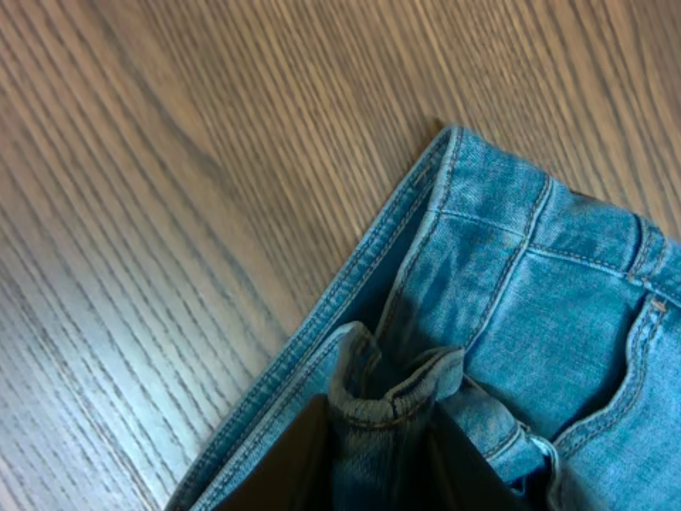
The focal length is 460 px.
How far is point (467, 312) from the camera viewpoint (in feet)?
0.55

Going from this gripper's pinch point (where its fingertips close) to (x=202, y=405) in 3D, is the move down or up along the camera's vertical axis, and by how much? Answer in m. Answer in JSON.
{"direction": "down", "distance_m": 0.023}

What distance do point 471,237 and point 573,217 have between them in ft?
0.13

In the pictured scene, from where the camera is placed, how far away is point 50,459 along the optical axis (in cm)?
18.1

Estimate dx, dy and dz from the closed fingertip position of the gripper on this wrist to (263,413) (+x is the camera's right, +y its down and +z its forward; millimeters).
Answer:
(-36, 26, 82)

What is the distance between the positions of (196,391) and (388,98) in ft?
0.43

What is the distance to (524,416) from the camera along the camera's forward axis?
0.17 meters

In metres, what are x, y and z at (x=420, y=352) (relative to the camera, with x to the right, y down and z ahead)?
(0.030, 0.036, 0.168)

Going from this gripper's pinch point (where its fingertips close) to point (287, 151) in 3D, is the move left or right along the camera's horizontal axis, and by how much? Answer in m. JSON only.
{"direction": "left", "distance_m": 0.026}

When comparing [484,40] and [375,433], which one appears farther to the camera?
[484,40]

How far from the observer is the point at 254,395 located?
178 millimetres

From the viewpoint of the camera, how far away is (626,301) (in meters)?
0.17

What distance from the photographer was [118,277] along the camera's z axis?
0.570 ft

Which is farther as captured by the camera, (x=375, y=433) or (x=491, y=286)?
(x=491, y=286)

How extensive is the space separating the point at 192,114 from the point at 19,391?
0.394ft

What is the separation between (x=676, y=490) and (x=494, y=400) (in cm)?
9.0

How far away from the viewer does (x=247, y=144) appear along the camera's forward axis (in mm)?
169

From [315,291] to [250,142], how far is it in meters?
0.06

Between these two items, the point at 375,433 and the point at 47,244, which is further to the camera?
the point at 47,244

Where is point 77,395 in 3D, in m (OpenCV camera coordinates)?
(-0.097, 0.052, 0.179)

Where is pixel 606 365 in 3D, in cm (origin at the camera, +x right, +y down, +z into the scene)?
(10.5, 4.3, 17.2)

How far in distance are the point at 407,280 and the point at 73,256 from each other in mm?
121

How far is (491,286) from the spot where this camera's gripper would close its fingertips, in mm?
89

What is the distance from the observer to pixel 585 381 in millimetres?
172

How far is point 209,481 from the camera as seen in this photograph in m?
0.18
